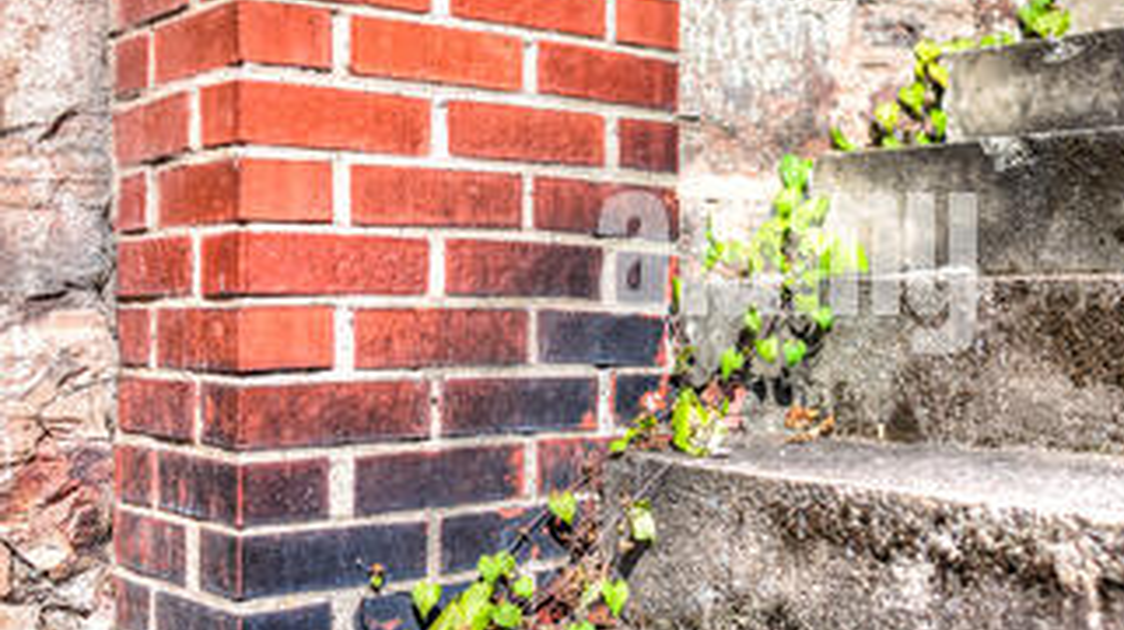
Taking its longest dimension, the dark glazed brick at (313, 414) measures about 0.20 m.
The distance from the camera to the red brick at (313, 264) is 1.85 m.
Lengthwise, the red brick at (313, 264) comes in at around 0.19 m.
The dark glazed brick at (313, 414) sits 1.85 m from the camera.
